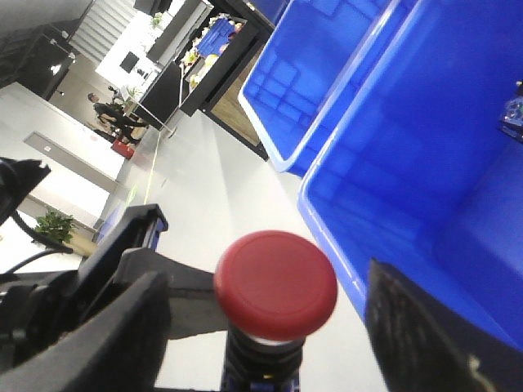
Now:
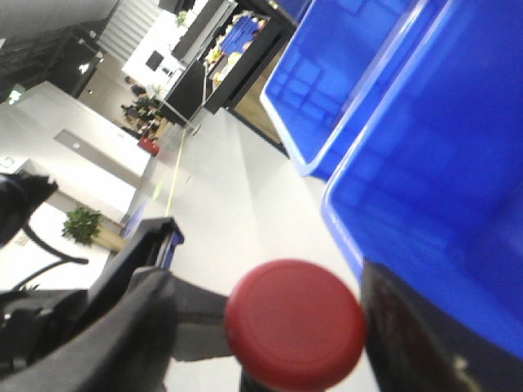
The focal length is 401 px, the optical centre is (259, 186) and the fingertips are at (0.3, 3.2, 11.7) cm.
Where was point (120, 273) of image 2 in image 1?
[108, 256]
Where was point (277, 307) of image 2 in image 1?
[261, 267]
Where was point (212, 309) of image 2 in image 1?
[198, 285]
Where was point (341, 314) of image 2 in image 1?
[317, 273]
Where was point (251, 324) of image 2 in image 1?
[238, 284]
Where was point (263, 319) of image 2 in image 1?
[249, 279]
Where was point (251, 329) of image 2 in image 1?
[238, 288]
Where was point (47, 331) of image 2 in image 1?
[44, 305]
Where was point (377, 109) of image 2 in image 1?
[351, 107]
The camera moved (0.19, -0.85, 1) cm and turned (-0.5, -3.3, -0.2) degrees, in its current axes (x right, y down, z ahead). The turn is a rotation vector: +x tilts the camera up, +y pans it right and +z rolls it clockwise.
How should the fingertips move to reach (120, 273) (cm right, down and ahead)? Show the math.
Match in image 1: (108, 256)
Lens distortion: small
With the camera's turn undone = (108, 256) rotated by (0.5, 3.3, 0.2) degrees = (134, 251)
Disparity in y = 251 − 273 = -22 px
Pixels from centre = 251 − 186 = 65 px
Depth = (focal length × move down − pixels from centre × move ahead) / disparity = (401 × (-0.85) − 65 × 1) / (-22) = (-340.85 − 65) / (-22) = -405.85 / (-22) = 18.4 cm
Right of the camera = (x − centre x) × depth / focal length = (120 − 259) × 18.4 / 401 = -6.4 cm
Down from the camera = (y − centre y) × depth / focal length = (273 − 186) × 18.4 / 401 = 4.0 cm
Offset = (right, down, depth) − fingertips = (-6.4, 4.0, 18.4) − (0.3, 3.2, 11.7) = (-6.7, 0.8, 6.7) cm
Between the fingers? no
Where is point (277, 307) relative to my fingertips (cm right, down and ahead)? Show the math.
Match in image 1: (261, 267)
Lens distortion: small
With the camera's turn undone = (261, 267) rotated by (0.5, 3.3, 0.2) degrees = (284, 264)
Disparity in y = 264 − 307 = -43 px
Pixels from centre = 264 − 186 = 78 px
Depth = (focal length × move down − pixels from centre × move ahead) / disparity = (401 × (-0.85) − 78 × 1) / (-43) = (-340.85 − 78) / (-43) = -418.85 / (-43) = 9.7 cm
Right of the camera = (x − centre x) × depth / focal length = (277 − 259) × 9.7 / 401 = 0.4 cm
Down from the camera = (y − centre y) × depth / focal length = (307 − 186) × 9.7 / 401 = 2.9 cm
Offset = (right, down, depth) − fingertips = (0.4, 2.9, 9.7) − (0.3, 3.2, 11.7) = (0.1, -0.3, -2.0) cm
Between the fingers? yes
